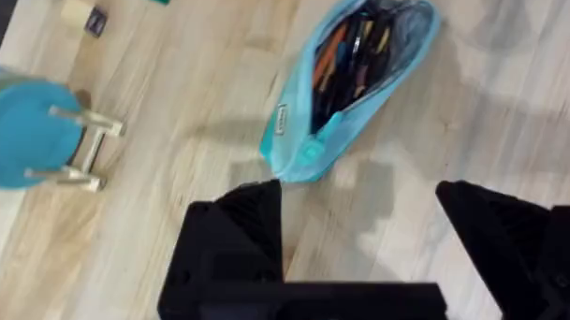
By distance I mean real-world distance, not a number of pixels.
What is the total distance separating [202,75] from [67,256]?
261 millimetres

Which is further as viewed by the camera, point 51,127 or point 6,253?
point 6,253

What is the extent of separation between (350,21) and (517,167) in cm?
26.0

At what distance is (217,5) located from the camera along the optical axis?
403mm

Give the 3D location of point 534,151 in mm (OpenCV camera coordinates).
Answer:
(296, -10, 406)

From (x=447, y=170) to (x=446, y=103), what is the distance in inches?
3.14

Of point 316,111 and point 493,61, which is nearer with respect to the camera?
point 316,111

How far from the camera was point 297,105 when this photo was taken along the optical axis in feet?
1.03

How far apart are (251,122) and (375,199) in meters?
0.17

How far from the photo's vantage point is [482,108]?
40.6cm

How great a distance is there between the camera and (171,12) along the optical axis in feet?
1.32

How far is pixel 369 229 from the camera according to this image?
1.309 ft

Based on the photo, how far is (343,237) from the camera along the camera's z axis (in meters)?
0.40

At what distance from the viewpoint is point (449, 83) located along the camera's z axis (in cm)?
40.6

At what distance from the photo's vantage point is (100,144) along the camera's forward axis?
39.6 centimetres

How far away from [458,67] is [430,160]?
0.377 ft

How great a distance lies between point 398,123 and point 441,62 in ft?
0.29

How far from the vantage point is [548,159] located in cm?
40.6

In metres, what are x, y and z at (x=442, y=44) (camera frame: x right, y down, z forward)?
(0.186, -0.137, 0.407)

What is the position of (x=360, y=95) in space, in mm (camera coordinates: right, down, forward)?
(83, -70, 373)

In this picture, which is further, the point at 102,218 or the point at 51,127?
the point at 102,218
